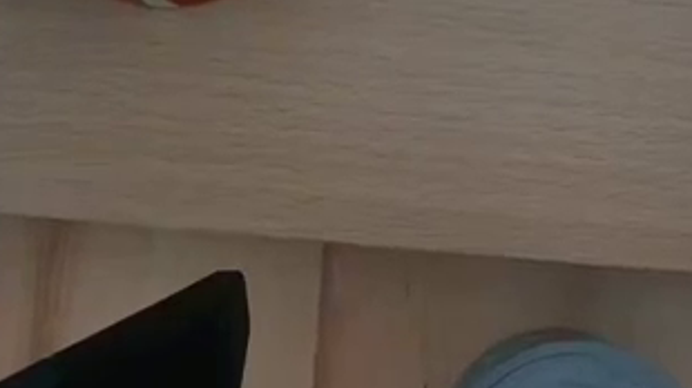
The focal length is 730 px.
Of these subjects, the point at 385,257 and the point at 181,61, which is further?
the point at 385,257

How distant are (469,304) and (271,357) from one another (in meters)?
0.057

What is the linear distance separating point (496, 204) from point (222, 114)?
66 millimetres

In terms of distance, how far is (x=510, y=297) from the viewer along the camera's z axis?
198mm

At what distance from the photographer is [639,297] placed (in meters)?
0.193

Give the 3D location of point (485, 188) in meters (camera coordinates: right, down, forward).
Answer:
(0.032, -0.001, 0.164)

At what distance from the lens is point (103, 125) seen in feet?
0.566

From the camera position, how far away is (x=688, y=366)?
190 mm

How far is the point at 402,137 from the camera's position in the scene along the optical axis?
16.6 cm

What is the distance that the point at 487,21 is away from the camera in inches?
6.57

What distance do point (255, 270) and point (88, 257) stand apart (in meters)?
0.047

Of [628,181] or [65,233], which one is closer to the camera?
[628,181]

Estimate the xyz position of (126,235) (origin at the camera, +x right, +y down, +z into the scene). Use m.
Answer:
(-0.060, 0.011, 0.210)

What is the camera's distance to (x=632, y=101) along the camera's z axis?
0.162 metres

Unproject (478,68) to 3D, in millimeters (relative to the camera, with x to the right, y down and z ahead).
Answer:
(31, -29, 166)

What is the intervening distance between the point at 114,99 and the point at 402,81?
0.217 ft

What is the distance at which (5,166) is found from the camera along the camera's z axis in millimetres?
174

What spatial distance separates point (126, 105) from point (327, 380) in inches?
3.51

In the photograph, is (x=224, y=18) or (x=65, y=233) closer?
(x=224, y=18)

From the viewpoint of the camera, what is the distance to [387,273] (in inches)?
7.94
